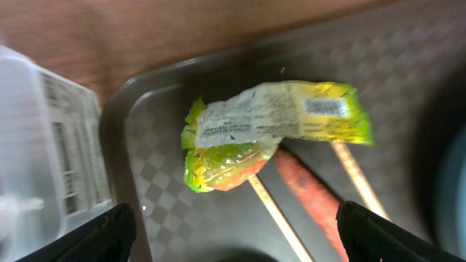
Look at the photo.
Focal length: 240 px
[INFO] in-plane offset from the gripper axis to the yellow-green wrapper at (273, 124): Right 2.6 cm, then up 0.8 cm.
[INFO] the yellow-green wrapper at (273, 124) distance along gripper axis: 7.1 cm.
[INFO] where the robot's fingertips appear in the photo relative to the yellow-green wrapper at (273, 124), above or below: Below.
